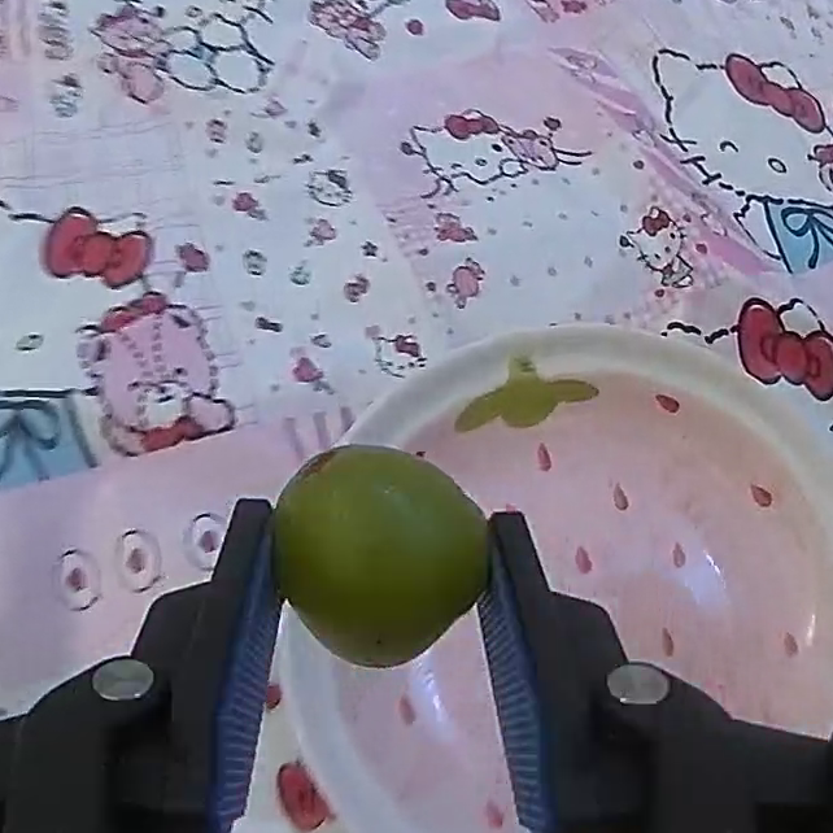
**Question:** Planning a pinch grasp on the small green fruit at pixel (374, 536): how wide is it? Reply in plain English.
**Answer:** A grasp on the small green fruit at pixel (374, 536) requires a jaw opening of about 3.0 centimeters.

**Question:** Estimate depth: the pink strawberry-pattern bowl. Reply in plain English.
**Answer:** The pink strawberry-pattern bowl appears at a camera distance of 26.4 centimeters.

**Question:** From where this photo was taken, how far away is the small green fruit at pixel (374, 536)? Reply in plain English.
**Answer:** The distance from the camera to the small green fruit at pixel (374, 536) is 10.3 centimeters.

